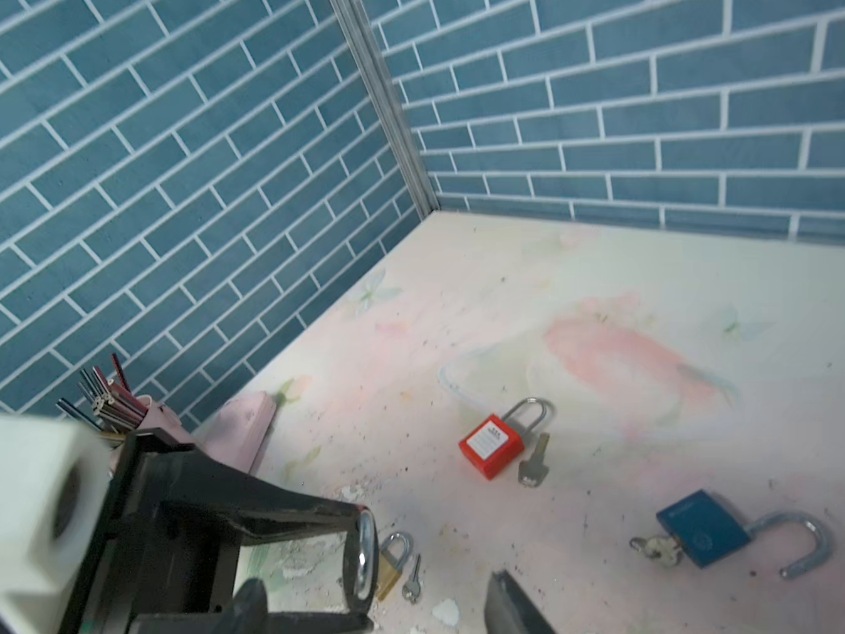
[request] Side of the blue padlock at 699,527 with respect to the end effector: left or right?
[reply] right
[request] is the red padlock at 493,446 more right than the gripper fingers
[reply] yes
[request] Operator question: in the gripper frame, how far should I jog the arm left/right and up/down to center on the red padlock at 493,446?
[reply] right: 11.5 cm, down: 15.7 cm
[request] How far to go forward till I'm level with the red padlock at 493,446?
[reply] approximately 24.8 cm
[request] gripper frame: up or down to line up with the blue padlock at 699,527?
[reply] down
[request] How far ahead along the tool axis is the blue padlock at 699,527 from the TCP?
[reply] approximately 13.9 cm
